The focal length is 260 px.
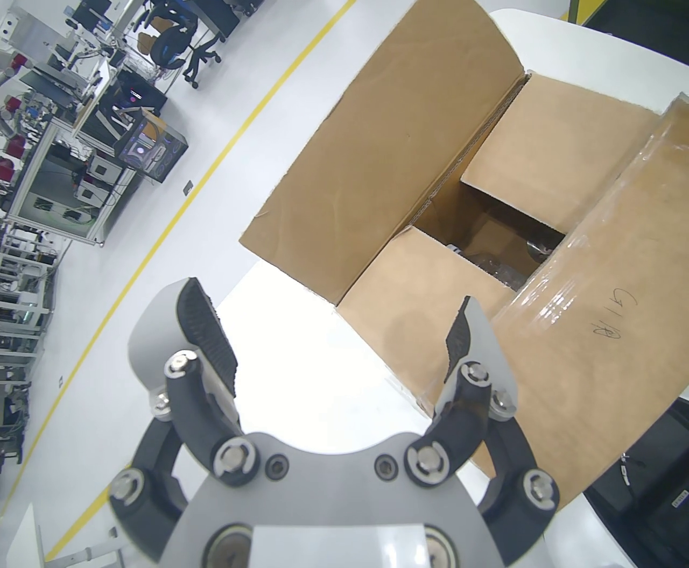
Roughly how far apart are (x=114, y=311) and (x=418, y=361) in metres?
2.906

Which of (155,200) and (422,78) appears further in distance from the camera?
(155,200)

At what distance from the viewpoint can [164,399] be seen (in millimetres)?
80

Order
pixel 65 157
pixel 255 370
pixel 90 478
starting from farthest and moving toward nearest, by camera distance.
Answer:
1. pixel 65 157
2. pixel 90 478
3. pixel 255 370

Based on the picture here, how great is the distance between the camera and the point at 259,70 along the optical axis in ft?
6.908

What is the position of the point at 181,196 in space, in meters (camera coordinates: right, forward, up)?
(-1.328, 2.165, 0.776)

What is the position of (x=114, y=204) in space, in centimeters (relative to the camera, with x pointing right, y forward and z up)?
(-235.7, 261.7, 88.1)

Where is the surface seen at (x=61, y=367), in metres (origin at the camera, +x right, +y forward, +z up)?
(-3.029, 2.624, -0.895)

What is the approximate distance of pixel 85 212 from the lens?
8.424 feet

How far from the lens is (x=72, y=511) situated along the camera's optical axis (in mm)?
1863

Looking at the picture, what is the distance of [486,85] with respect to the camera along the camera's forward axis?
0.245 m

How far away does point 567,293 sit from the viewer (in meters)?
0.185

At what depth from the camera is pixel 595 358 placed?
170 mm

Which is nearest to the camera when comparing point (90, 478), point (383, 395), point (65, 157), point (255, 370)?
point (383, 395)

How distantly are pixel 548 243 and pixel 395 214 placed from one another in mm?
197

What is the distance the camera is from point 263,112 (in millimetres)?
1896

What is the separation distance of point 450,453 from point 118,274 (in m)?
3.164

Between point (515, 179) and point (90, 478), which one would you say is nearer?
point (515, 179)

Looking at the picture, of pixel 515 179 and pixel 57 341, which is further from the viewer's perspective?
pixel 57 341

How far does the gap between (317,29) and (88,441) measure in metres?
3.812

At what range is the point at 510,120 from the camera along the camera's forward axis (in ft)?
0.851

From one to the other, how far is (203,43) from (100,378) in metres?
3.538

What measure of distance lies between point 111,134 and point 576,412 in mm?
3368
